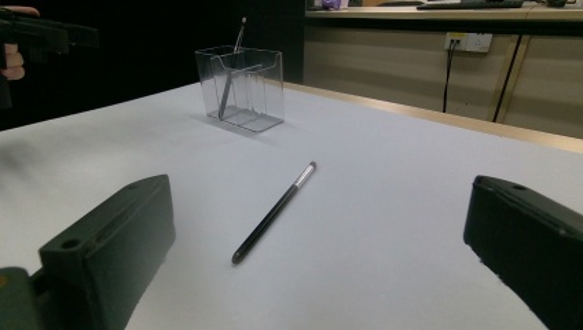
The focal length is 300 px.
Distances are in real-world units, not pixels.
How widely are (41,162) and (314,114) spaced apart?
0.372 m

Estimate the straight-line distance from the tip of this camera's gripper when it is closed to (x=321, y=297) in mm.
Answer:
112

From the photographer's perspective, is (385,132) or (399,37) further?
(399,37)

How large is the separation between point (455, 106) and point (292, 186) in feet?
4.549

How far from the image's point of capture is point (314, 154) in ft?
1.178

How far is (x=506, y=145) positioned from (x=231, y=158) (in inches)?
13.00

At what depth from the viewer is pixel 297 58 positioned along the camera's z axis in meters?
1.414

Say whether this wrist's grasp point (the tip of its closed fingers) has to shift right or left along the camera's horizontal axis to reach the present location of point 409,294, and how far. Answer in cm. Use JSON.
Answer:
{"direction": "right", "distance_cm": 6.6}

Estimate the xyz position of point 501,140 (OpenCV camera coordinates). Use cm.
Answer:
(25.9, -2.9, 36.6)

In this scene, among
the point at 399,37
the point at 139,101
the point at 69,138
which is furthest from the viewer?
the point at 399,37

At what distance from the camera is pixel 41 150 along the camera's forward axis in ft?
1.327

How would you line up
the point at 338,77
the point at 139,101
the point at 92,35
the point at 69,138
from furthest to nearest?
1. the point at 338,77
2. the point at 139,101
3. the point at 69,138
4. the point at 92,35

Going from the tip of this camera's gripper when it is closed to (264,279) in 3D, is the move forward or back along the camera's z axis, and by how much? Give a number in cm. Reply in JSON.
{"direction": "forward", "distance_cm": 9.3}

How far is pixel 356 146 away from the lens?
0.373 meters

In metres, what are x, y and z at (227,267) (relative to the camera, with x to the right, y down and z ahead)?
(-0.046, 0.075, 0.217)

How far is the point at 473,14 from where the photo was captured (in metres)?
1.092

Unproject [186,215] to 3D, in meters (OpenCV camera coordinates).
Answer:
(-0.095, 0.046, 0.271)

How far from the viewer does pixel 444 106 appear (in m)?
1.424

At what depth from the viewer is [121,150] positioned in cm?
39.3

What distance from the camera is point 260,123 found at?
421 mm

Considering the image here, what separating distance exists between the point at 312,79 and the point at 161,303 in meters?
1.783

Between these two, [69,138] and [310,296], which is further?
[69,138]

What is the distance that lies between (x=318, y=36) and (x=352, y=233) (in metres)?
1.662

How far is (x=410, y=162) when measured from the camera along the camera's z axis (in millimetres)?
331

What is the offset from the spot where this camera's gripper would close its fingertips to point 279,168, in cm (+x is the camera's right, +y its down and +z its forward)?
(-2.1, -0.2, 22.3)

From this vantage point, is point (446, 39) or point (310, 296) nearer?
point (310, 296)

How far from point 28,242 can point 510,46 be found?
153.9cm
